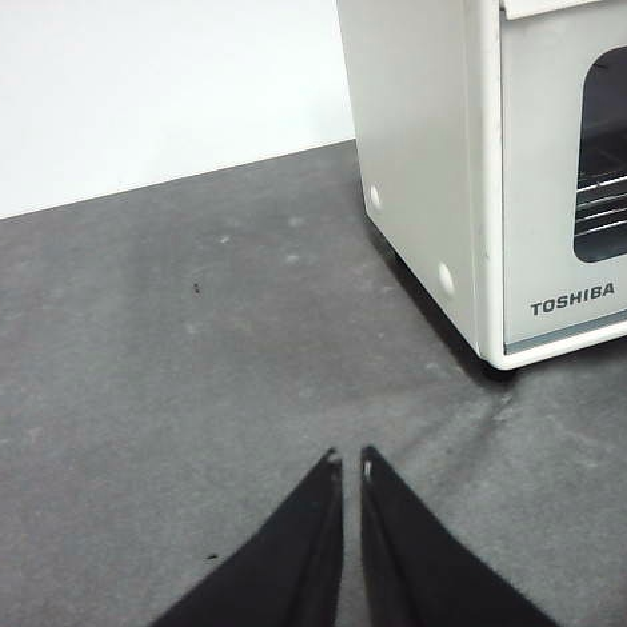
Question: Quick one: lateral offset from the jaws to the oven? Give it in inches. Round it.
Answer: It's 3 inches right.

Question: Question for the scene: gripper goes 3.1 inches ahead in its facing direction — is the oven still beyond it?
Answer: yes

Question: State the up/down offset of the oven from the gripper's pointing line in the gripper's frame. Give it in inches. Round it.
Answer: That's 2 inches up, gripper frame.

